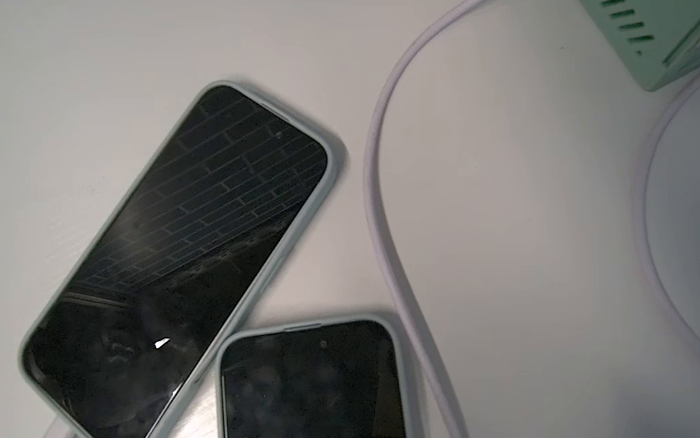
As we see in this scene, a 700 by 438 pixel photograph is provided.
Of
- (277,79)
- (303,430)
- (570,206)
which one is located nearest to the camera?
(303,430)

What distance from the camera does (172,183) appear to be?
0.20 metres

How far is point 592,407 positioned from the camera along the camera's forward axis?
6.71 inches

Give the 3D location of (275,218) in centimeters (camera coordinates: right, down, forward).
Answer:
(-3.2, 0.1, 19.2)

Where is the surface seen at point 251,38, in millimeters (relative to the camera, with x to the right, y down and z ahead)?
(-48, -82, 228)

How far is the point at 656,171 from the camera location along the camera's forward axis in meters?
0.19

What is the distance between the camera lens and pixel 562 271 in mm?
185

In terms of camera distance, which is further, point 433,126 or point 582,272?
point 433,126

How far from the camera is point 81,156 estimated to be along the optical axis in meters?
0.22

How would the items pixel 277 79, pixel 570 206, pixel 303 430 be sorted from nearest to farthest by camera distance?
pixel 303 430
pixel 570 206
pixel 277 79

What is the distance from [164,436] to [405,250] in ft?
0.41

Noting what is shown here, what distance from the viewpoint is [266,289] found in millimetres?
193

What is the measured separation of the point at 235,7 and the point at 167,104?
0.06m

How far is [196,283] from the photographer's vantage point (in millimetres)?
187

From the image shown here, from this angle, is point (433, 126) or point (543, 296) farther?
point (433, 126)

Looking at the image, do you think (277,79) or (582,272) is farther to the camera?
(277,79)

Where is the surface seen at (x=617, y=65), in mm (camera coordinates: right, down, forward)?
(116, -62, 208)

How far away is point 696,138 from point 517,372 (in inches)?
4.64

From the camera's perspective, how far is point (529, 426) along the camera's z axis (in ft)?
0.56

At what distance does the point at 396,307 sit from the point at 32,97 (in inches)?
8.20

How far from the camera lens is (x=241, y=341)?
0.589 feet

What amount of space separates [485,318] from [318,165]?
0.298ft

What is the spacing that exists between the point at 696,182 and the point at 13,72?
32.4cm
